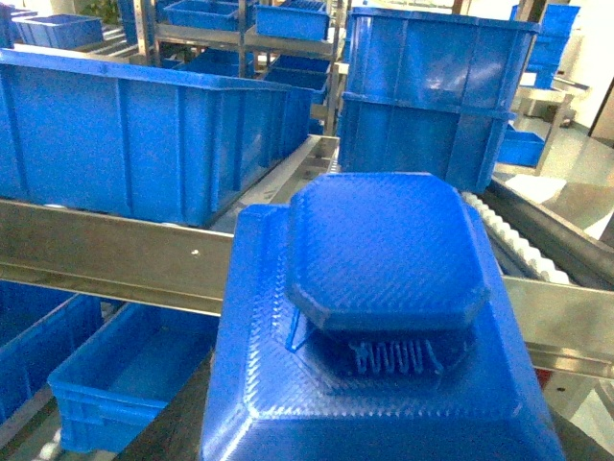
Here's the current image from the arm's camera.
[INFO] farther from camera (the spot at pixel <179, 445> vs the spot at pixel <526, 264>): The spot at pixel <526, 264>
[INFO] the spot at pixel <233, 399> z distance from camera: 6 centimeters
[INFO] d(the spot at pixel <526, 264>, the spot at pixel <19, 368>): 95 centimeters
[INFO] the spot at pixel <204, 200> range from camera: 45 centimeters
